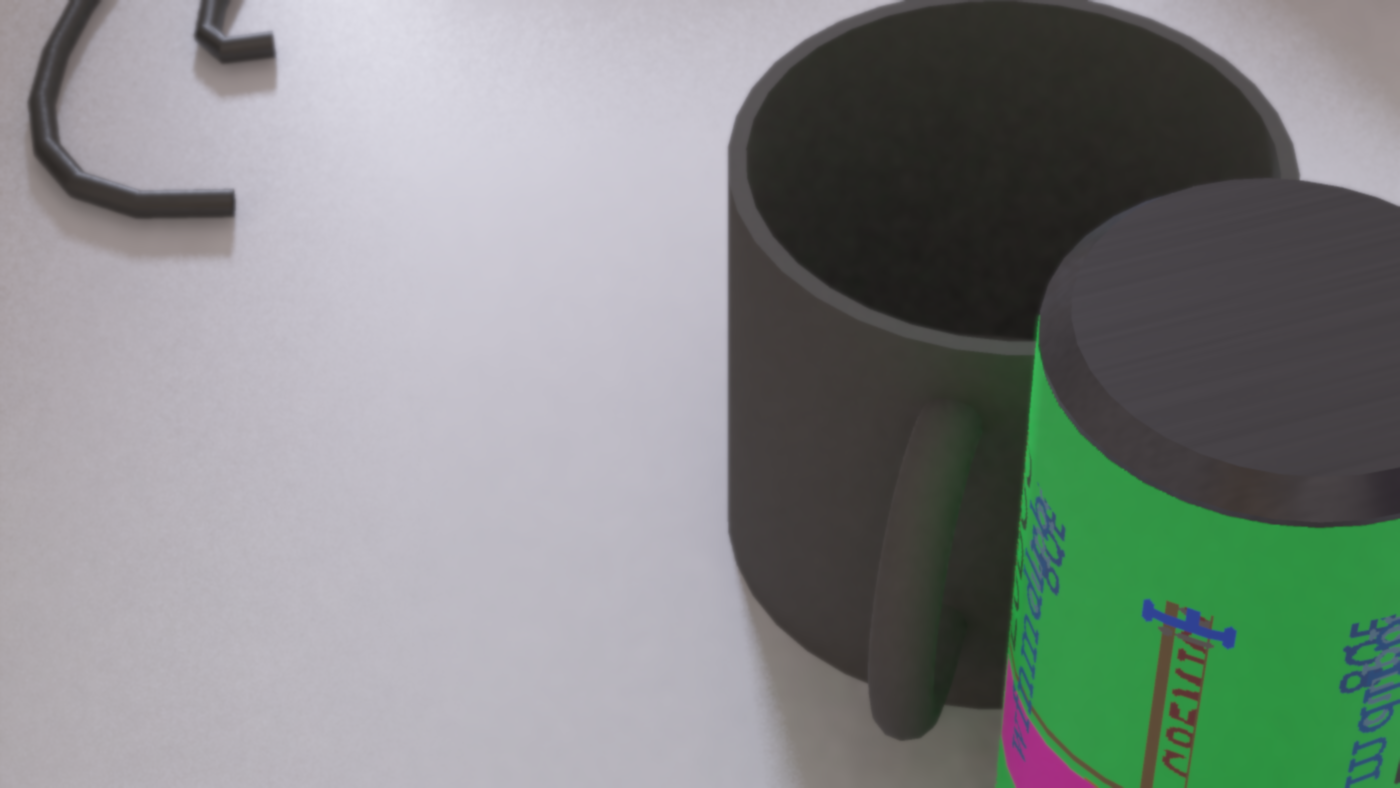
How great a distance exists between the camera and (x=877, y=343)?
47.8 cm

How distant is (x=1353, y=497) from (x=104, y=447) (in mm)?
260

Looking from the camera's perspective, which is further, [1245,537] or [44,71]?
[44,71]

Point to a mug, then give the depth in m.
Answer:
(951, 234), 0.570 m

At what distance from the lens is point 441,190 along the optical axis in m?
0.625

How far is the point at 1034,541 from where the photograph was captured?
1.422ft

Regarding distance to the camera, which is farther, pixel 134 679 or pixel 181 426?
pixel 181 426

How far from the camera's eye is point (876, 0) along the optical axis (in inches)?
26.34

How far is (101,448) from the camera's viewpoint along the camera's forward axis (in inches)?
22.56

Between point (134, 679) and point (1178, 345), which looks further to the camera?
point (134, 679)

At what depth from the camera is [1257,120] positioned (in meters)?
0.514

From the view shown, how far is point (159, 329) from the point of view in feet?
1.955

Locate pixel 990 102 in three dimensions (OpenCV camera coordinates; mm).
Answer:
(50, -51, 550)

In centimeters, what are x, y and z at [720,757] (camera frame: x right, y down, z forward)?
(0.3, 6.0, 52.0)

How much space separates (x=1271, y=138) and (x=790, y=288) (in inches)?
3.33

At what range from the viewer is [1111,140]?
54.8 cm

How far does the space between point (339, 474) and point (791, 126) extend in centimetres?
10.6

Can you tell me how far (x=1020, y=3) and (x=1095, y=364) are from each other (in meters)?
0.140
